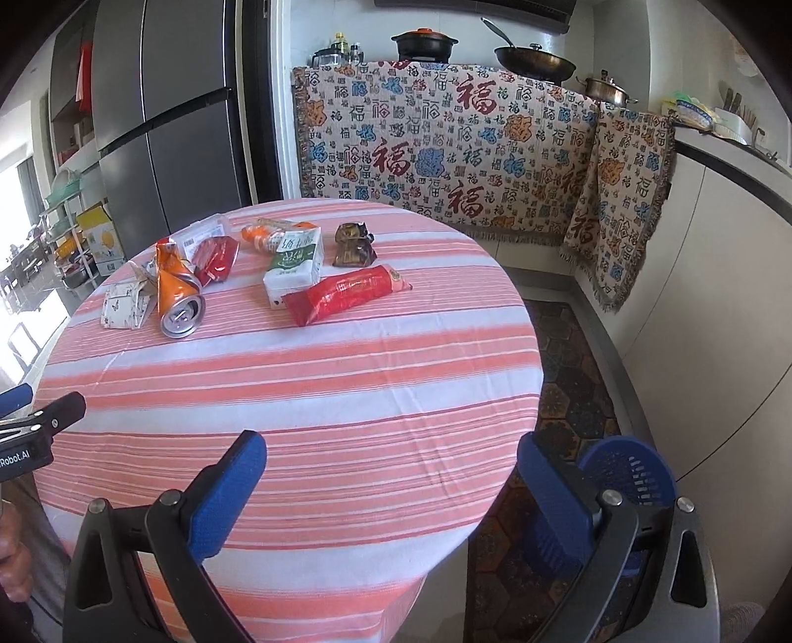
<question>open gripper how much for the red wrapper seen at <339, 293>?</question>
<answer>30 millimetres.</answer>
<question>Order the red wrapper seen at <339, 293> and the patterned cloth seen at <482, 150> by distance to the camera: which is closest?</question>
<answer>The red wrapper.</answer>
